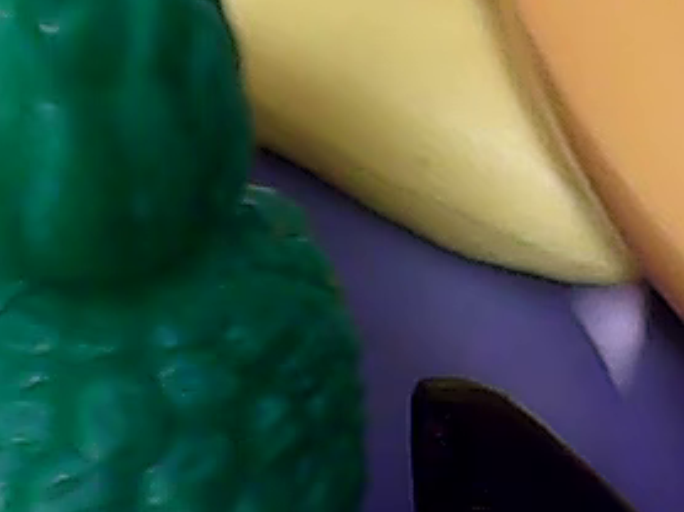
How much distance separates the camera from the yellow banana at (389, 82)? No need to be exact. 19 cm
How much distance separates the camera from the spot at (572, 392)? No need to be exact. 18 cm
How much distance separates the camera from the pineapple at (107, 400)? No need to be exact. 11 cm
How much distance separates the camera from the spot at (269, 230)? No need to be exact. 12 cm
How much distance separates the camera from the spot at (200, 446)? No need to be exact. 11 cm
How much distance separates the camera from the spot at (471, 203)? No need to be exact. 19 cm
